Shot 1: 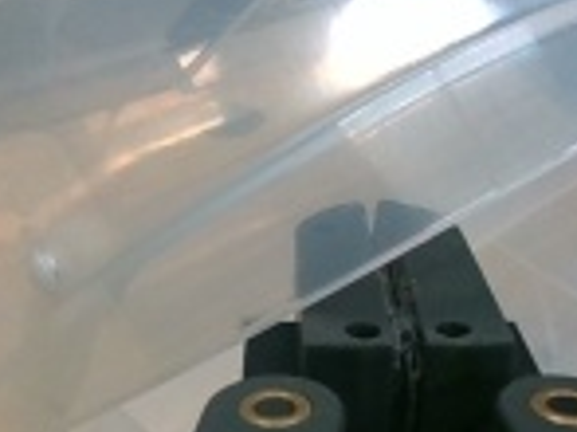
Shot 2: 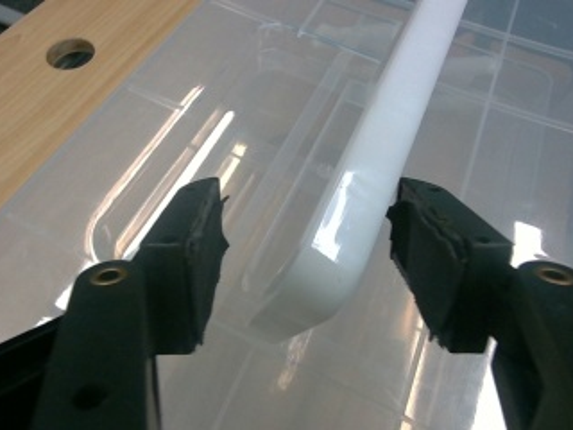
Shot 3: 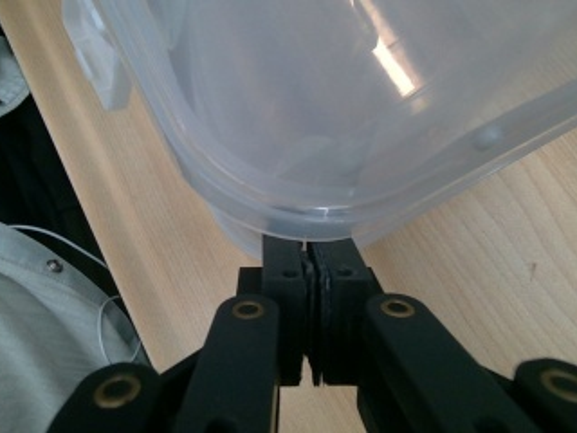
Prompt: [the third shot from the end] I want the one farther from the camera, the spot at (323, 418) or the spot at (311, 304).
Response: the spot at (311, 304)

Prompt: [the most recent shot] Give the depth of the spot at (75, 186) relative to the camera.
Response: 254 millimeters

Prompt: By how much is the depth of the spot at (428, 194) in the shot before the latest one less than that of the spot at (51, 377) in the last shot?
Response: 126 millimeters

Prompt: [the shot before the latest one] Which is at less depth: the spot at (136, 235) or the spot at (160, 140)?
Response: the spot at (136, 235)

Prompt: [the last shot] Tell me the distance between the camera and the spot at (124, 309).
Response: 256 millimeters

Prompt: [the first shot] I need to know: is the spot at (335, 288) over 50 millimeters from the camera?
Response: yes

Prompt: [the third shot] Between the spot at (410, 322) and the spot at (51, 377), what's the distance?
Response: 243 millimeters

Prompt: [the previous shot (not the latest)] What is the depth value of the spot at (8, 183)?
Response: 327 millimeters

